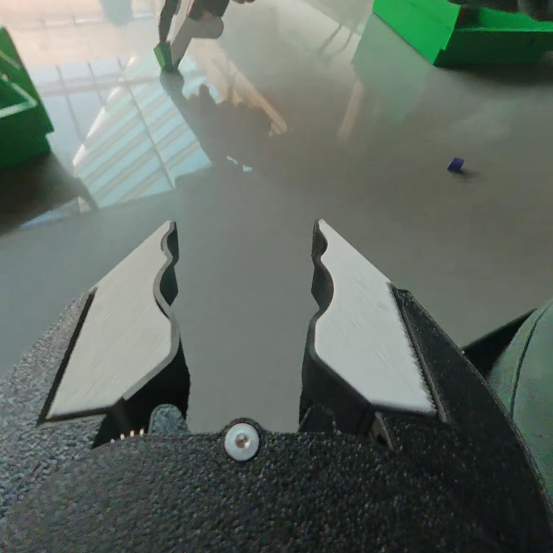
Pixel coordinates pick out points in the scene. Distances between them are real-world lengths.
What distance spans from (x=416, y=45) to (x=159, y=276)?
624 millimetres

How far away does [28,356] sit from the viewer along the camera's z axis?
0.069 metres

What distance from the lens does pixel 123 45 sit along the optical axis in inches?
16.25

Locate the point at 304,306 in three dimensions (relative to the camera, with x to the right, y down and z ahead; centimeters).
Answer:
(1.8, 2.0, 21.7)

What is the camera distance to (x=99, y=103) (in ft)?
1.068

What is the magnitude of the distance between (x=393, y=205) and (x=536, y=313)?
0.130m

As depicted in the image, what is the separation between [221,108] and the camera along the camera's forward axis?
1.136ft

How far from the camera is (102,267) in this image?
21.2 cm

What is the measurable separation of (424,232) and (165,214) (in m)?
0.226

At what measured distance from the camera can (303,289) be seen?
22.5 centimetres

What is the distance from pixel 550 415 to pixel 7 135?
0.409m

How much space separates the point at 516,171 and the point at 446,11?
0.281m

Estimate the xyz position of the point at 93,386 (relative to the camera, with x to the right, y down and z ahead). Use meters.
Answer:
(-0.040, 0.024, 0.063)

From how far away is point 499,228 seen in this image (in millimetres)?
283

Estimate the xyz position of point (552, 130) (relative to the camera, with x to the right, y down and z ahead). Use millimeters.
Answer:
(339, -185, 389)

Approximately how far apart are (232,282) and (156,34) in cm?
49.5

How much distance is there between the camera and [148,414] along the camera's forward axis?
0.221 feet

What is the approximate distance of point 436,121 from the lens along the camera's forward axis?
37.6cm
